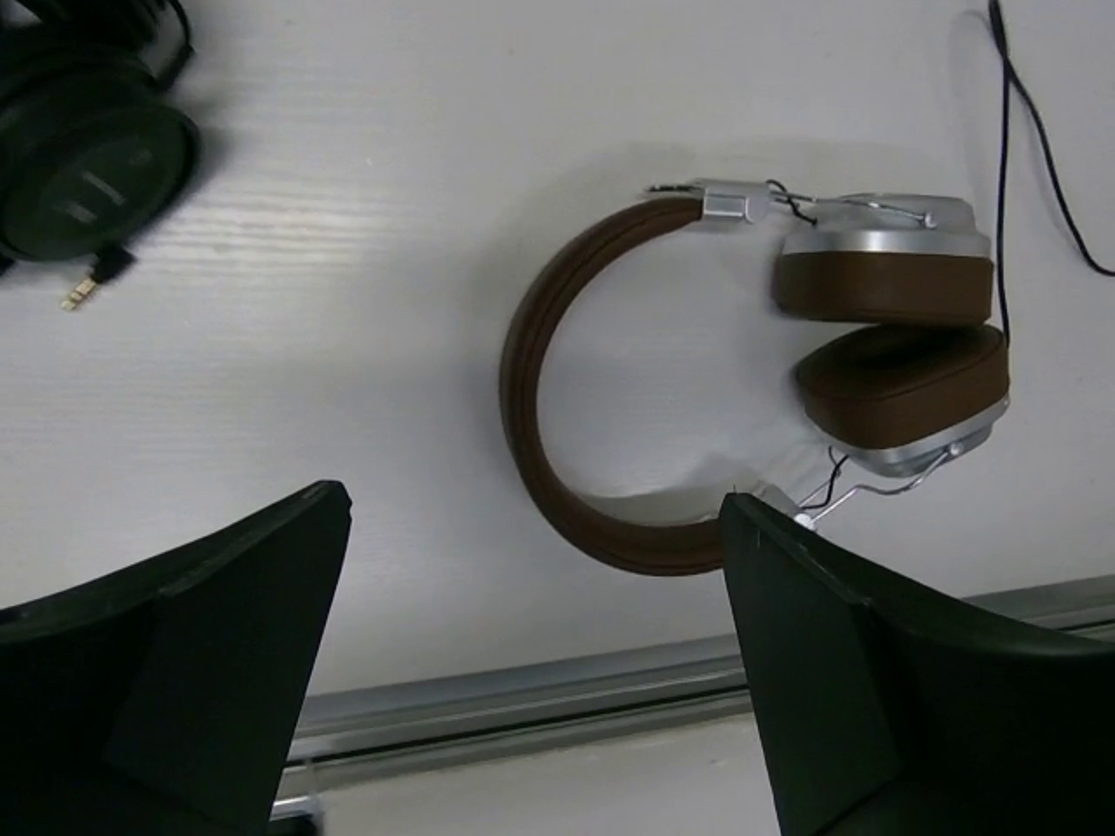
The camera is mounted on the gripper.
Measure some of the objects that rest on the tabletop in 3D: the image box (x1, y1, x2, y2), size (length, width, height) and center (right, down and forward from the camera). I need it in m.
1. brown headphones: [500, 181, 1009, 576]; [0.185, 0.144, 0.072]; [0.071, -0.020, 0.267] m

